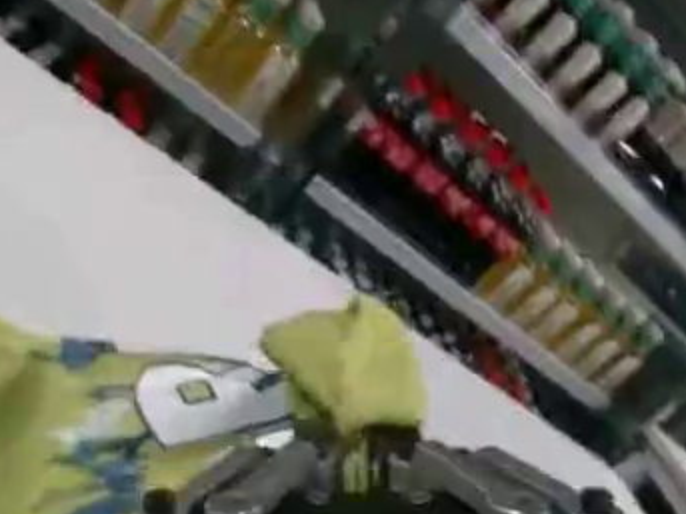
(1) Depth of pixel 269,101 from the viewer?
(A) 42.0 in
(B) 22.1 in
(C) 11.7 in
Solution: A
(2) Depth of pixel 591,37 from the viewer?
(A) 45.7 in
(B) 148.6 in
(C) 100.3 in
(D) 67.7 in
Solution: A
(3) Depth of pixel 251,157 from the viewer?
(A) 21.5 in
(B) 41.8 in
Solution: B
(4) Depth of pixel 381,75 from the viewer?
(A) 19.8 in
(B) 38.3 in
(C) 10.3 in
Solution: B
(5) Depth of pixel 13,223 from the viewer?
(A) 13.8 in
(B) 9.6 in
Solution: A
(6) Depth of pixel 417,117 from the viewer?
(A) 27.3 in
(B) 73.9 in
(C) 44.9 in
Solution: C
